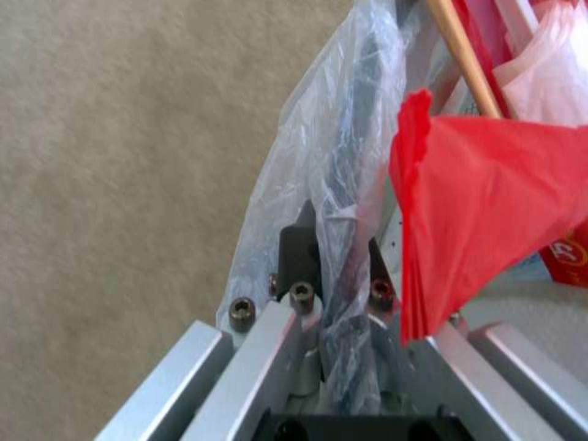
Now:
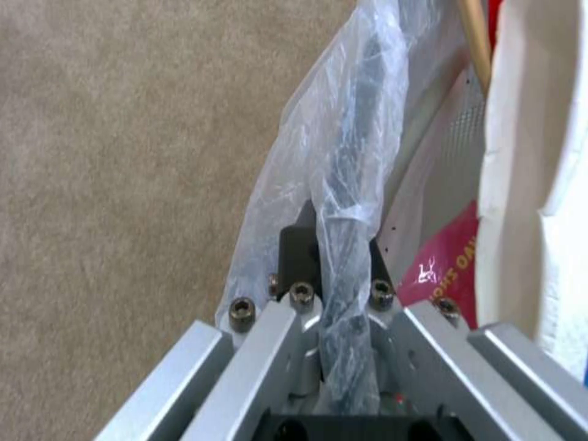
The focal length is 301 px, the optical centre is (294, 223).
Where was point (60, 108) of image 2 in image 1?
[232, 115]
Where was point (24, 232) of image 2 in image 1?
[227, 239]
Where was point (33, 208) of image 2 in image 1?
[230, 215]
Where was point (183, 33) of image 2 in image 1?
[325, 34]
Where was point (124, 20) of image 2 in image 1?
[269, 22]
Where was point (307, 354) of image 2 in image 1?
moved
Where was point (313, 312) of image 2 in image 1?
moved
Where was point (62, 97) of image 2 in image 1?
[231, 104]
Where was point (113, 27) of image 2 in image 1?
[261, 29]
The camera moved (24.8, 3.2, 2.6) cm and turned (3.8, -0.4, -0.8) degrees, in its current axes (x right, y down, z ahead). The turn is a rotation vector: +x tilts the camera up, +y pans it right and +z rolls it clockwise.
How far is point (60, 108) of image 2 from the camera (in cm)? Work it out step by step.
Same point in image 1: (232, 115)
Lens distortion: small, but non-square pixels can throw off triangulation
Estimated depth ≈ 42.4 cm
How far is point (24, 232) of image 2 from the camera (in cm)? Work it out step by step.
Same point in image 1: (227, 239)
Lens distortion: small
Corrected for the turn = (227, 239) rotated by (-3.8, 0.4, 0.8) degrees = (228, 258)
Disparity in x = 228 − 24 = 204 px
Pixels from centre = 228 − 294 = -66 px
Depth = (focal length × move right − pixels from centre × move ahead) ÷ disparity = (301 × 24.8 − (-66) × 2.6) ÷ 204 = (7464.8 − (-171.6)) ÷ 204 = 7636.4 ÷ 204 = 37.4 cm
